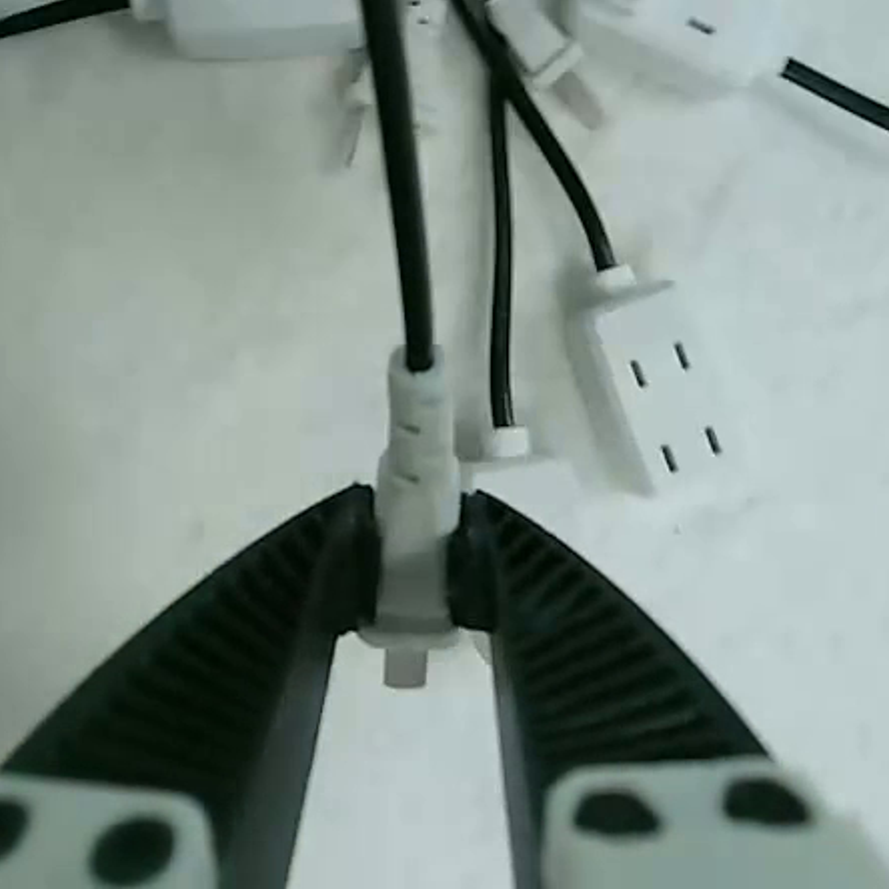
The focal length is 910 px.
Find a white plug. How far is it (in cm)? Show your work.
Pixel: (649, 379)
Edge pixels: (609, 271), (687, 486)
Apparent size = √((687 − 609)² + (486 − 271)²) = 229 px
True size ≈ 5.5 cm
Depth = focal length × true size / apparent size = 910 × 5.5 / 229 = 21.9 cm
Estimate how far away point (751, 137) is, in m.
0.239
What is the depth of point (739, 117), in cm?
23.9
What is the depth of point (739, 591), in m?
0.237
